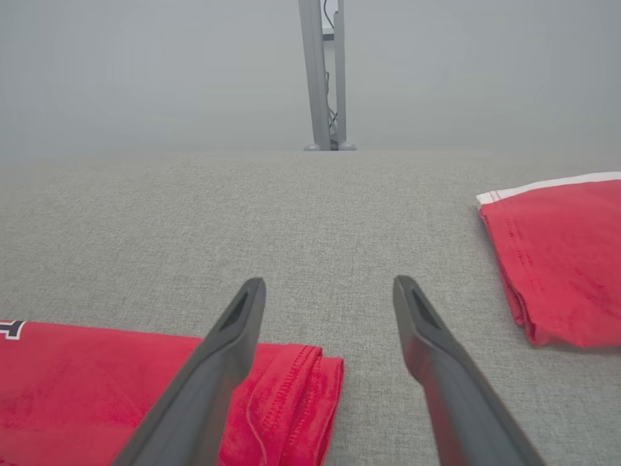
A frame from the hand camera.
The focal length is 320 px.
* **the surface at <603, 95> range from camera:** 53.6 cm
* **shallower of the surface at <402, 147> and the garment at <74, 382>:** the garment at <74, 382>
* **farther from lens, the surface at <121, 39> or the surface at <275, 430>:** the surface at <121, 39>
